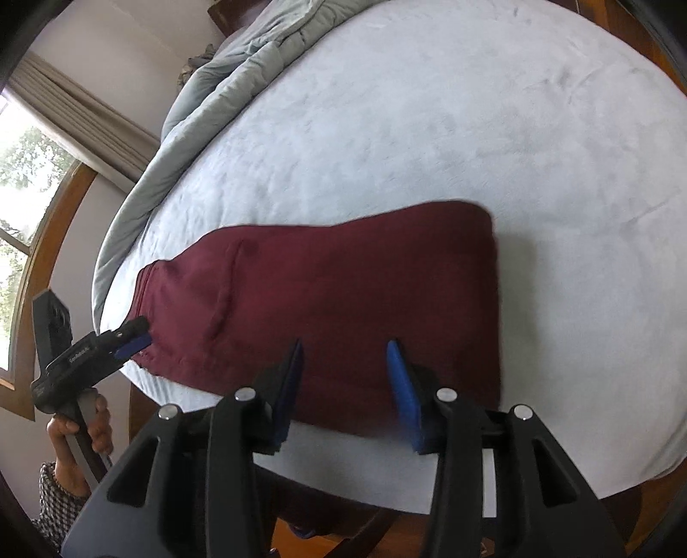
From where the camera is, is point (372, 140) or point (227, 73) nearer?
point (372, 140)

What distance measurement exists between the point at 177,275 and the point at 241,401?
393 mm

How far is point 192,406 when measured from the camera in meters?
0.300

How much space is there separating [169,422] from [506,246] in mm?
221

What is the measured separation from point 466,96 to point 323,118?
0.265m

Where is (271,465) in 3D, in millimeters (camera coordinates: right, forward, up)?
(-76, 217, -184)

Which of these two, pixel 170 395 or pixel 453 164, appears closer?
pixel 453 164

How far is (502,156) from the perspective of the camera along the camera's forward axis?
0.649 feet

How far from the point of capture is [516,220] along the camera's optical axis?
17.4cm

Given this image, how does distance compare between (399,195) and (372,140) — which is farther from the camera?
(372,140)

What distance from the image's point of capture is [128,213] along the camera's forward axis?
0.615m

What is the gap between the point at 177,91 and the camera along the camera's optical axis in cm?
126.5

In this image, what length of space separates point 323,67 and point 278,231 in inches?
24.06

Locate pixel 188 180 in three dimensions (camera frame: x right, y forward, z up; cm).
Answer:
(-46.6, 63.9, 30.5)

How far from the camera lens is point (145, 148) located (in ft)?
3.409

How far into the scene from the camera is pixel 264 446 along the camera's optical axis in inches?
2.64

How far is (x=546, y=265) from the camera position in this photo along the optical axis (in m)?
0.152

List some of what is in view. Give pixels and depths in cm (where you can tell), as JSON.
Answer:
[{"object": "pants", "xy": [343, 279]}, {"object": "curtained window", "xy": [25, 171]}, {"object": "grey duvet", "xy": [223, 86], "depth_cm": 65.9}]
